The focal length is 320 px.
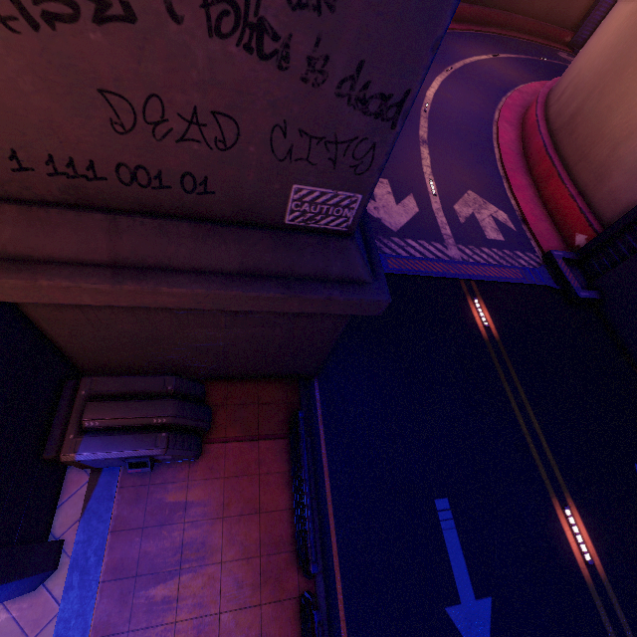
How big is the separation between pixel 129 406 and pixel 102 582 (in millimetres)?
2933

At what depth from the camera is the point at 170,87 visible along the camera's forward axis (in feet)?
9.20

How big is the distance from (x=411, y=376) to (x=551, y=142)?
17.6m

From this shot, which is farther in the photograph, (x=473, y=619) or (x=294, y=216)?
(x=473, y=619)

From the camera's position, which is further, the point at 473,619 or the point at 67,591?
the point at 473,619

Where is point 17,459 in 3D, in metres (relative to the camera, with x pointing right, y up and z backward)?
(-4.32, -2.02, -4.57)

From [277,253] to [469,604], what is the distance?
8087 millimetres

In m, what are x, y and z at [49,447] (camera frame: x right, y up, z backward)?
(-4.34, -2.08, -5.14)

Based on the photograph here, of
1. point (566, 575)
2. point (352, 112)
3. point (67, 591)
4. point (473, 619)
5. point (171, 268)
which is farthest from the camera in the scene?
point (566, 575)

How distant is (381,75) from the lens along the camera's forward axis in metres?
2.91

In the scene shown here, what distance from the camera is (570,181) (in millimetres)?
15562

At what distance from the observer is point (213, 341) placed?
598 centimetres

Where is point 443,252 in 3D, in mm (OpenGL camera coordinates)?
(4912, 2603, -12523)

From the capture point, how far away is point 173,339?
5.75 meters

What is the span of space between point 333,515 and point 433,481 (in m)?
2.64

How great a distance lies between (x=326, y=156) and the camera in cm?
353

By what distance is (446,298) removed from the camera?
1121cm

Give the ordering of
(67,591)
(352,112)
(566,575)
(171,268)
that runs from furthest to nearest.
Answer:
1. (566,575)
2. (67,591)
3. (171,268)
4. (352,112)

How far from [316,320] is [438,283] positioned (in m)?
7.37

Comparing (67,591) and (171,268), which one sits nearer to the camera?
(171,268)

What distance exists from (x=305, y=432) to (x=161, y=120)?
5.33 m

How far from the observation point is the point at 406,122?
17.7 m

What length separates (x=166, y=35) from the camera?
2508 millimetres
